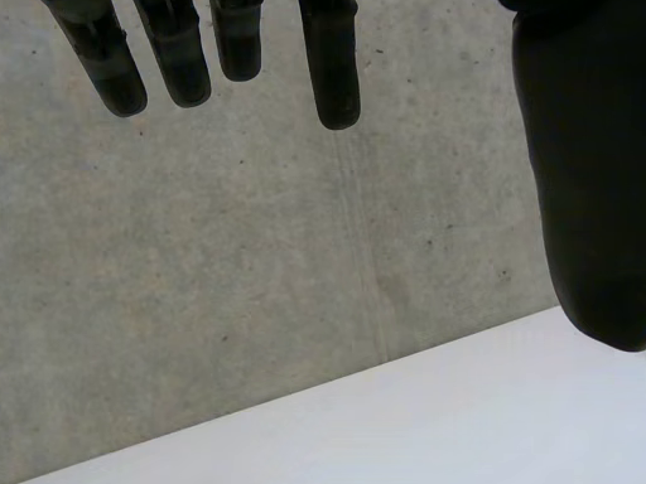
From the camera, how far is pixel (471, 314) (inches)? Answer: 29.1
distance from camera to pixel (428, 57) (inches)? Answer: 26.7
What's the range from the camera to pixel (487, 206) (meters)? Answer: 0.728
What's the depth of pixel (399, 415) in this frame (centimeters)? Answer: 57.6
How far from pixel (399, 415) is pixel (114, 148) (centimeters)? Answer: 46.0
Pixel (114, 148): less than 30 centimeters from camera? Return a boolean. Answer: False
